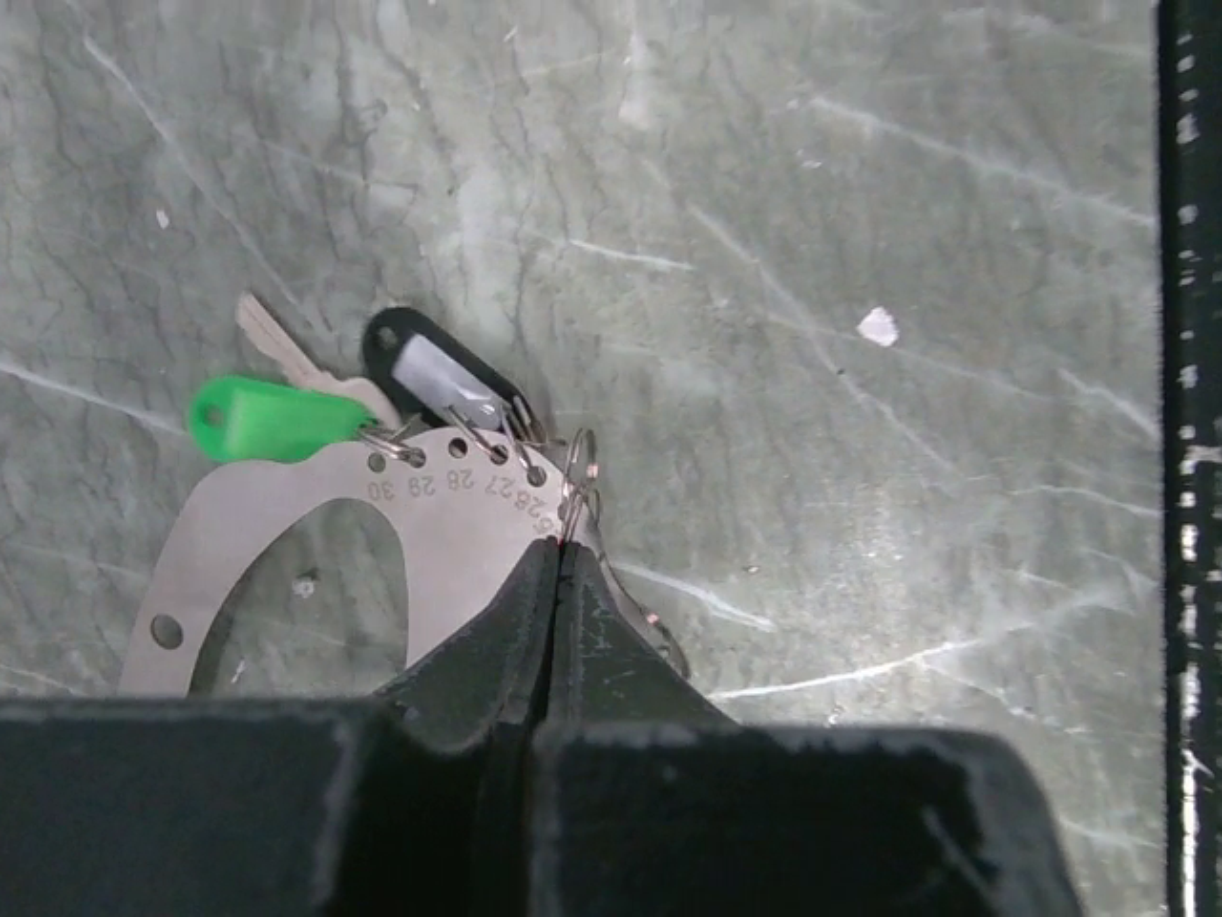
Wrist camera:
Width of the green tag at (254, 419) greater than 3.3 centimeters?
Nope
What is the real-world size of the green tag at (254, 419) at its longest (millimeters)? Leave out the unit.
43
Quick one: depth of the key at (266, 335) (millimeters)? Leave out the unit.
207
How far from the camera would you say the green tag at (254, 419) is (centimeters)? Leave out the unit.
19
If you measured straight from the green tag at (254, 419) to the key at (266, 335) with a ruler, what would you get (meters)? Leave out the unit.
0.03
